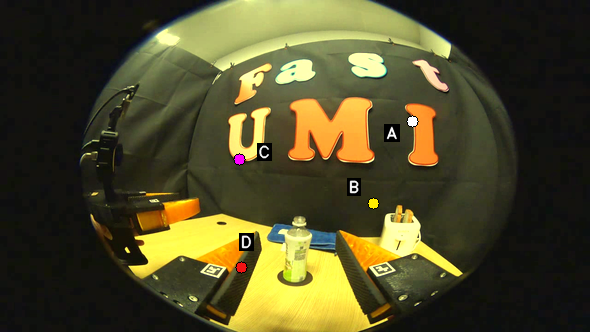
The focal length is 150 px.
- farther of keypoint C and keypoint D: keypoint C
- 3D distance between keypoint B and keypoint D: 20 inches
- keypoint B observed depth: 18 inches
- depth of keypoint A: 16 inches
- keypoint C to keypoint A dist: 30 inches
